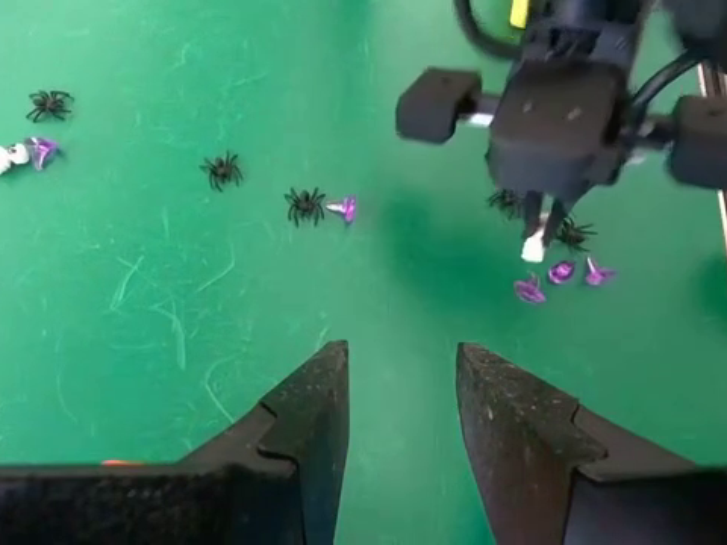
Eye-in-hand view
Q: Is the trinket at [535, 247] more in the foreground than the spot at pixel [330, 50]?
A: Yep.
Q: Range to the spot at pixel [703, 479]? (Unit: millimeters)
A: I'd estimate 40 mm.
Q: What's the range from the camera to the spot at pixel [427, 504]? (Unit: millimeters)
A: That's 296 mm.
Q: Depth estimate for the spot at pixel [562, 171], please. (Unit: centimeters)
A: It's 21.6 cm away.
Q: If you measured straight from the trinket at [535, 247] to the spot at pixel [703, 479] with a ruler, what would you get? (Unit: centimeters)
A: About 31.4 cm apart.
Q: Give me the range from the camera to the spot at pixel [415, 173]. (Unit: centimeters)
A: The camera is 37.9 cm from the spot at pixel [415, 173].
